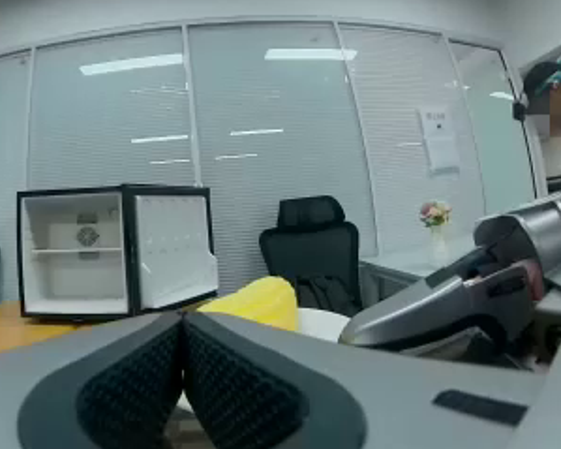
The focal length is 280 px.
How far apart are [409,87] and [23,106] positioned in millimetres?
2669

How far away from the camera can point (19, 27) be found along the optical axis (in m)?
1.08

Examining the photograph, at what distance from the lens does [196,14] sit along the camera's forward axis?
1.48m

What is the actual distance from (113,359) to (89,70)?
1.90 m

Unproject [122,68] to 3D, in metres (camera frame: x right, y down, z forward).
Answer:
(-0.910, -0.950, 1.353)

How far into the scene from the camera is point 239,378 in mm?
83

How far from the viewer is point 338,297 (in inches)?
51.63

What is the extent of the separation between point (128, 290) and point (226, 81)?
132.5 cm

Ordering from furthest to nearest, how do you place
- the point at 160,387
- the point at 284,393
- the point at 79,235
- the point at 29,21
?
the point at 29,21 > the point at 79,235 > the point at 160,387 > the point at 284,393

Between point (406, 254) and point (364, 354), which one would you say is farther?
point (406, 254)

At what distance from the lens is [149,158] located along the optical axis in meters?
1.42

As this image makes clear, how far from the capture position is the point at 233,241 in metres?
1.56

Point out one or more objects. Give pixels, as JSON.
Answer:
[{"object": "open small white fridge", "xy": [119, 250]}]

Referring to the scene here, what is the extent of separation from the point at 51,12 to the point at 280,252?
219.3 cm

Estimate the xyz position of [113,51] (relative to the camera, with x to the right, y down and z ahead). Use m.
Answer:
(-0.983, -1.082, 1.330)

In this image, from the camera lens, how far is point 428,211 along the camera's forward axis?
1.33m

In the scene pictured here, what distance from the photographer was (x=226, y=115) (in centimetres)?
154.5

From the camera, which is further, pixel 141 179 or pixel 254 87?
pixel 254 87
